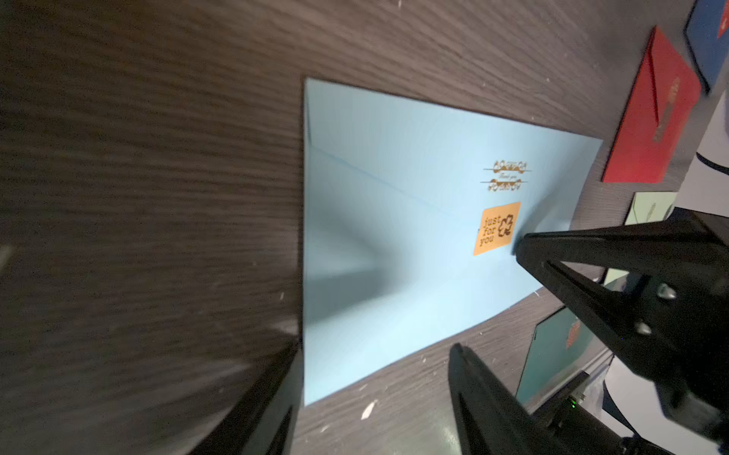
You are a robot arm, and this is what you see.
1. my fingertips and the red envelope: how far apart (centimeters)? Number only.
35.1
